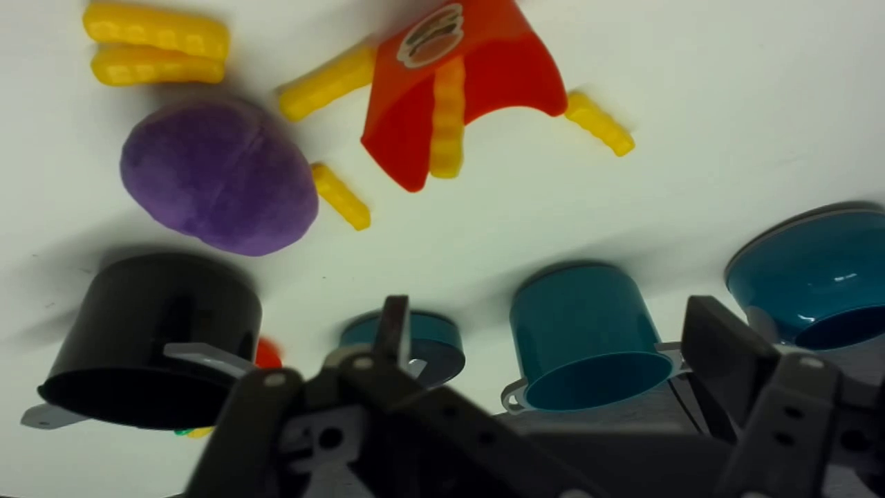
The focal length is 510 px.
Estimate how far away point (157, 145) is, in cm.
21.7
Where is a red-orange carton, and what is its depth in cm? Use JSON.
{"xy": [494, 77], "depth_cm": 20.4}
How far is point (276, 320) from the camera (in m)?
0.427
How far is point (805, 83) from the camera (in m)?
0.285
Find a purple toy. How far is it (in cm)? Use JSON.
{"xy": [221, 173], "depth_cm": 22.4}
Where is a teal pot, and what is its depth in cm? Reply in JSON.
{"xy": [584, 319], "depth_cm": 37.4}
